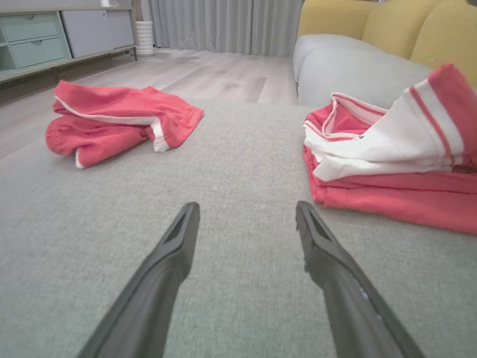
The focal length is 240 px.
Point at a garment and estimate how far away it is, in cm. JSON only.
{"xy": [443, 163], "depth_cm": 20.3}
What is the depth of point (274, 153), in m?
0.28
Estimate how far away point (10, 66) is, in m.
1.42
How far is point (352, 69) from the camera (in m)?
0.85
